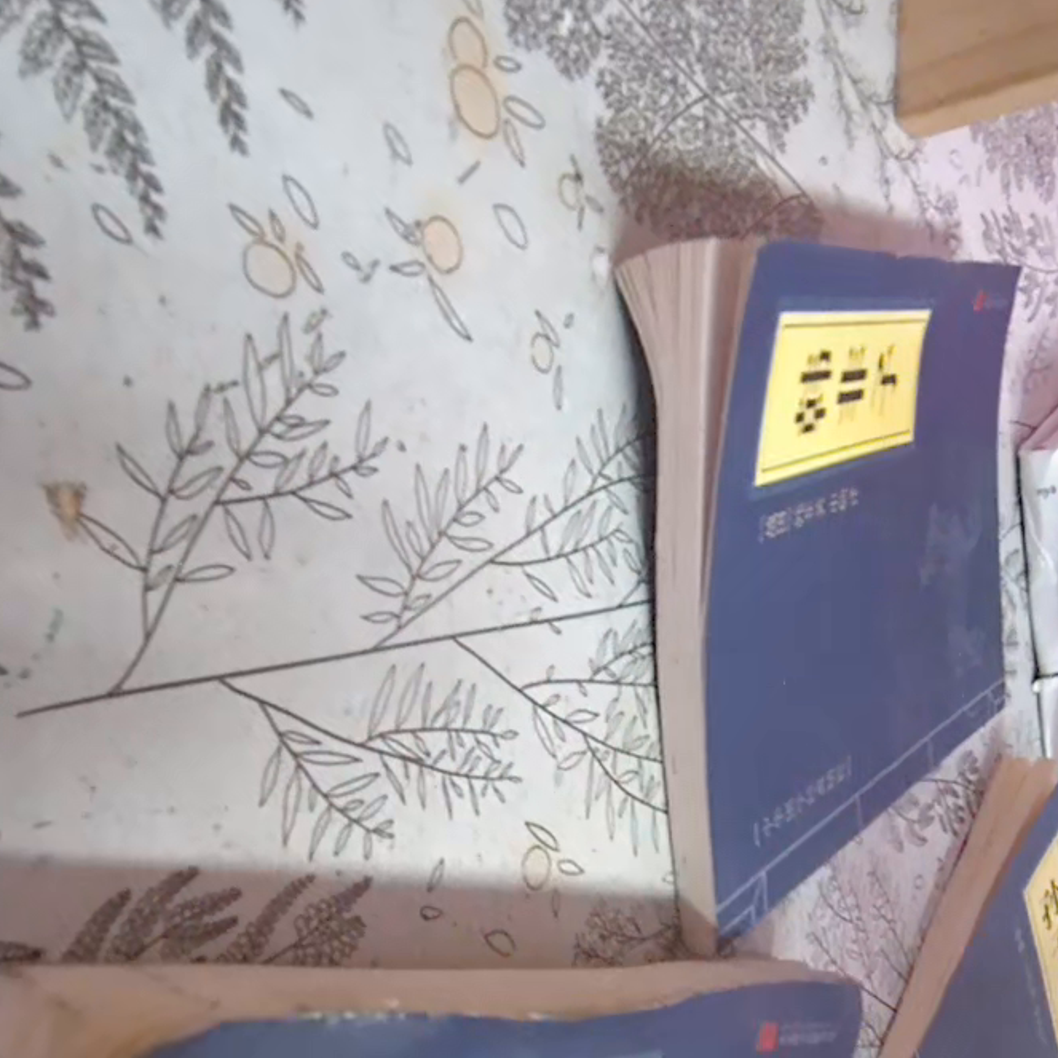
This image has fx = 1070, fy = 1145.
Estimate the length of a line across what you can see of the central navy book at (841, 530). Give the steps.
Real size ≈ 13.6 cm
Edges: (815, 244), (868, 823)
Size in the image = √((868 - 815)² + (823 - 244)²) = 581 px
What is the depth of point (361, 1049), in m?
0.133
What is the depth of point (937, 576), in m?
0.302
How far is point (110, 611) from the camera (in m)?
0.128
